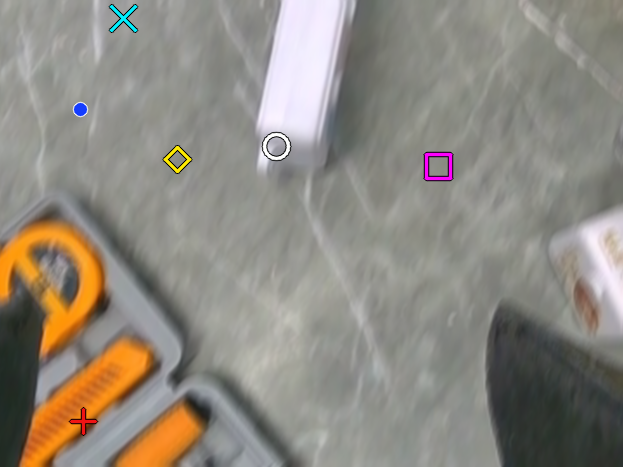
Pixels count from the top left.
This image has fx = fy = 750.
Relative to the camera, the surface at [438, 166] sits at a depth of 41.1 centimeters.
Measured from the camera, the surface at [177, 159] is 42.5 centimeters away.
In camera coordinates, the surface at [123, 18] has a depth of 43.8 centimeters.
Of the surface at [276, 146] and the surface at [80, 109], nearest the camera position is the surface at [276, 146].
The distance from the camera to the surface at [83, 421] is 38.8 centimeters.
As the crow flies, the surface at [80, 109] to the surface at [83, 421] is 17.8 centimeters.
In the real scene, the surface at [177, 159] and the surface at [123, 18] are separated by 9.3 centimeters, point to point.
